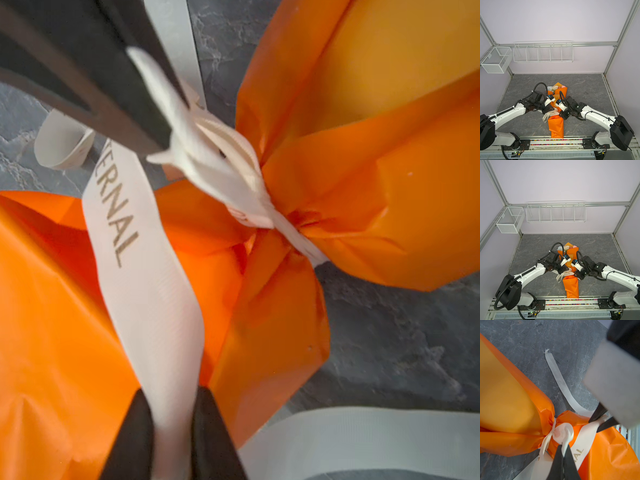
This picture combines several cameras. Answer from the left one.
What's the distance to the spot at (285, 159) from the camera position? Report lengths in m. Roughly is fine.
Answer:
0.12 m
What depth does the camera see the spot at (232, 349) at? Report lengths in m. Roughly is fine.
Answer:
0.11 m
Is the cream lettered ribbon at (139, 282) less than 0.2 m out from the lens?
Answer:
Yes
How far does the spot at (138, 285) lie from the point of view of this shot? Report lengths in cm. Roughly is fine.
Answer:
10 cm
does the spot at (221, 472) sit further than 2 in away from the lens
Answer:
Yes
